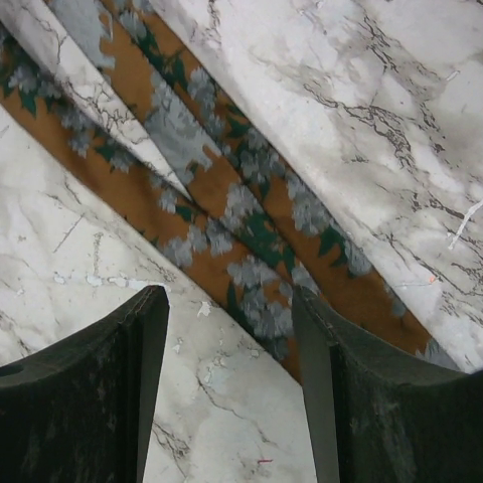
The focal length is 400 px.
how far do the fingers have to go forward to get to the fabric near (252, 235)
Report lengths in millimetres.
around 55 mm

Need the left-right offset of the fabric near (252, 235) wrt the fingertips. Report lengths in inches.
right 0.4 in

